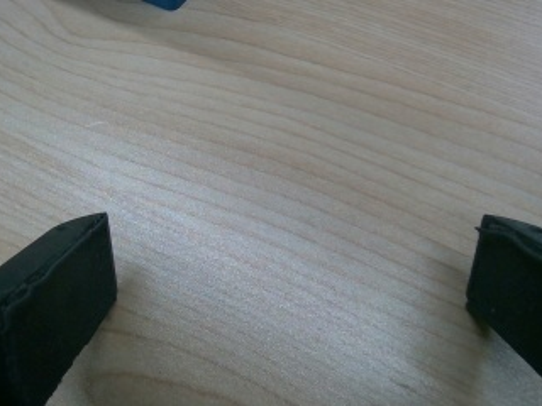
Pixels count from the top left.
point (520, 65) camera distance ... 14 cm
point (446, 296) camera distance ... 11 cm
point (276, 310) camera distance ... 10 cm
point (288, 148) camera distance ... 13 cm
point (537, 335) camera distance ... 7 cm
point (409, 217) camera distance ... 12 cm
